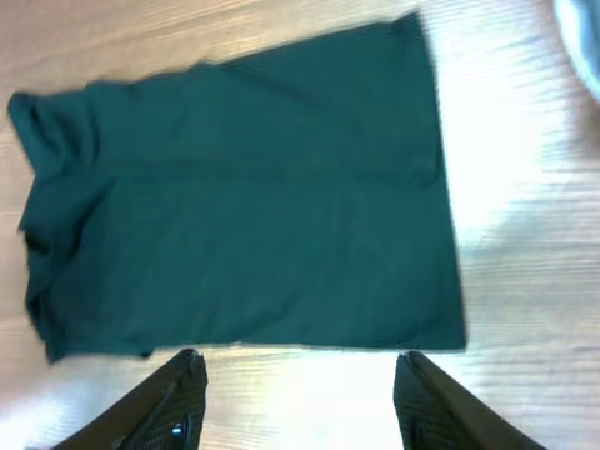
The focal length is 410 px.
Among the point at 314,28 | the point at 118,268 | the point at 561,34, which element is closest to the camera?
the point at 561,34

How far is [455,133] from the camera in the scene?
39.4cm

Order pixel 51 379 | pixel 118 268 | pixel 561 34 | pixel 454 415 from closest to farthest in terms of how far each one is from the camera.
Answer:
1. pixel 454 415
2. pixel 561 34
3. pixel 118 268
4. pixel 51 379

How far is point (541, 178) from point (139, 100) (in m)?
0.47

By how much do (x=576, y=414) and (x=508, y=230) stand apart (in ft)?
0.59

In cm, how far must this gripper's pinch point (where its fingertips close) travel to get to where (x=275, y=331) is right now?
38.1

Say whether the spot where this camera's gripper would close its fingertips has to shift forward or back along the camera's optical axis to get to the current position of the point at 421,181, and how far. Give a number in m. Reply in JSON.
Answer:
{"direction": "forward", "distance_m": 0.311}

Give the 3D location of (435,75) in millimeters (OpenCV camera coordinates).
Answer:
(134, -147, 398)

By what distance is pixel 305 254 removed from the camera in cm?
44.9

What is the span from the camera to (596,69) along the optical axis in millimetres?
339

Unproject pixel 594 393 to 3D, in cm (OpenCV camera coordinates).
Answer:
(26.7, 15.2, 36.5)

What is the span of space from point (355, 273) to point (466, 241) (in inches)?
4.54

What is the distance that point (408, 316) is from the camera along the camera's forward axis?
0.41 meters

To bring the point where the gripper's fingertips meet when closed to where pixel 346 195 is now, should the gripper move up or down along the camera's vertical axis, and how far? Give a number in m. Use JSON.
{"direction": "up", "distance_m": 0.066}

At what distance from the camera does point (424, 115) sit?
402 millimetres

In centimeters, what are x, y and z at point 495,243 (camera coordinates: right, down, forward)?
(18.7, 1.7, 38.6)

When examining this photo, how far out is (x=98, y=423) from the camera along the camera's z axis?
0.06m

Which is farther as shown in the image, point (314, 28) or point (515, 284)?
point (314, 28)

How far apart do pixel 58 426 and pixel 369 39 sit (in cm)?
67.1

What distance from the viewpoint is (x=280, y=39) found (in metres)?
0.45

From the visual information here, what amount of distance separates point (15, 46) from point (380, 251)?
60.1 cm

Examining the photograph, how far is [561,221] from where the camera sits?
14.46 inches

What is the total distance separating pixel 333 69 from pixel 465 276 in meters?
0.25

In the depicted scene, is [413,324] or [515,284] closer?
[515,284]

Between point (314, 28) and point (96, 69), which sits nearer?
point (314, 28)

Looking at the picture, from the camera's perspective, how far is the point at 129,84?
0.52 meters

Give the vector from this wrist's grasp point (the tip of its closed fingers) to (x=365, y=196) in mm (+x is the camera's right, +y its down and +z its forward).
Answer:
(69, -64, 331)
